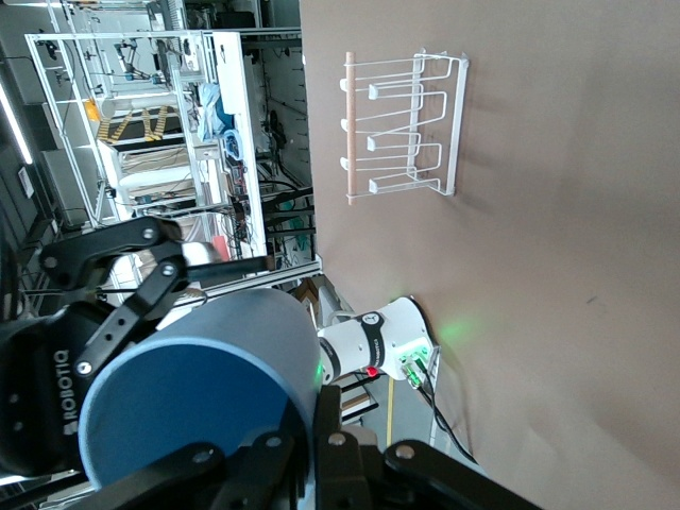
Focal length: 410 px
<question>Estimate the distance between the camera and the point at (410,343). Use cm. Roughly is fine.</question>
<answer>~95 cm.</answer>
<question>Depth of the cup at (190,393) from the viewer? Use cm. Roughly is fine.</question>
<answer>~18 cm.</answer>
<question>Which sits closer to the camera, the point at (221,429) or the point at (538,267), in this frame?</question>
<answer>The point at (221,429).</answer>
